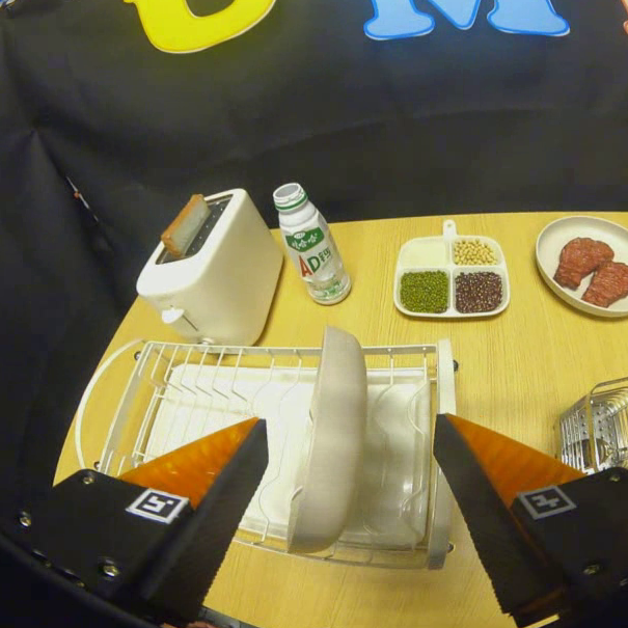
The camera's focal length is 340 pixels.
Measured in 3D, the distance from the smaller tray located at <427, 251> to the white plate located at <570, 227> is 25.2 centimeters.
The real width of the smaller tray located at <427, 251> is roughly 16.3 centimeters.
